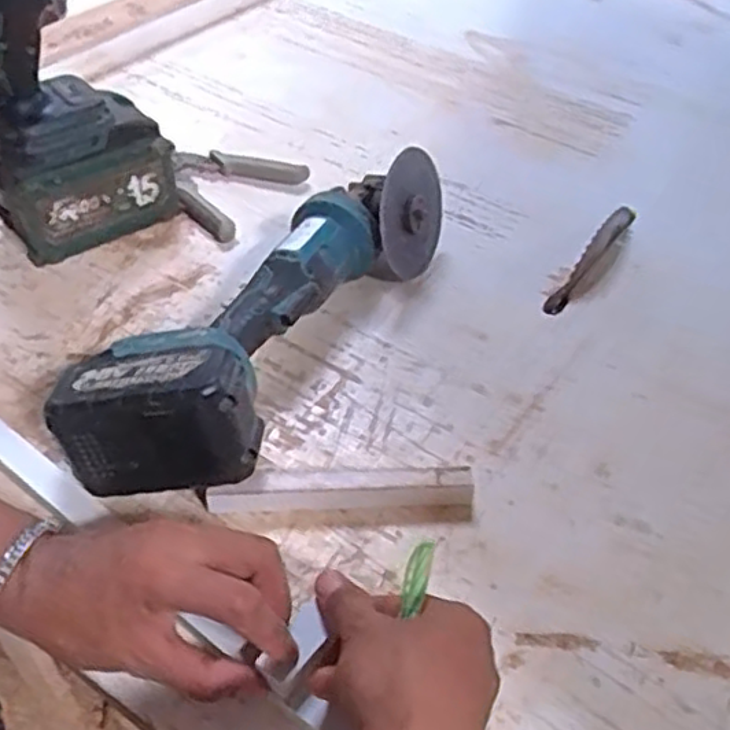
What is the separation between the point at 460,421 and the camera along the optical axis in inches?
21.88

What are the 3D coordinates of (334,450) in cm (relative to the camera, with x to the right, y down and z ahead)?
(-2.0, 5.7, 53.5)

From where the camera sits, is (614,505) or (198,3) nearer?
(614,505)

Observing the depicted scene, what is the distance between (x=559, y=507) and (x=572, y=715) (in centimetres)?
13.3

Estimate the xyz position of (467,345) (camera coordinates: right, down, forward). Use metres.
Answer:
(0.077, -0.015, 0.610)

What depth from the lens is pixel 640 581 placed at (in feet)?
1.547

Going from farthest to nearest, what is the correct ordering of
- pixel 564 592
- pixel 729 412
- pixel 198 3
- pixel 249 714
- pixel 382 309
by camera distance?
pixel 198 3
pixel 382 309
pixel 729 412
pixel 564 592
pixel 249 714

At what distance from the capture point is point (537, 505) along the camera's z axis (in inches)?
20.05

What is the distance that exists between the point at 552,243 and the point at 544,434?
23.2 centimetres

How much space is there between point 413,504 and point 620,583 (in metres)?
0.131

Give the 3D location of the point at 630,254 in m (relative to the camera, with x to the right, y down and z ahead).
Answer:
(0.239, -0.099, 0.726)

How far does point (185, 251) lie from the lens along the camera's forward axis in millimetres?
686

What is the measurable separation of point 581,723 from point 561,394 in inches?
9.33

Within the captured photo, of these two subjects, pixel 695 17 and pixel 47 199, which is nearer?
pixel 47 199

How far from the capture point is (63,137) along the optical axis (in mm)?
624

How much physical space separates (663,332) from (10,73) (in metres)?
0.535

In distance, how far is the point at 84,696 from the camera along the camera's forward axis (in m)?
1.193

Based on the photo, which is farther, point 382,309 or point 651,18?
point 651,18

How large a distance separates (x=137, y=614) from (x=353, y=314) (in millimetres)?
314

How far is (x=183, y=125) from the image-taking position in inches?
34.38

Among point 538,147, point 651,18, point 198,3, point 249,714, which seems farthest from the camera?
point 651,18

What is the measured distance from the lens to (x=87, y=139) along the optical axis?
636 mm

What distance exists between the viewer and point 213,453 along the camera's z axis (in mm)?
468
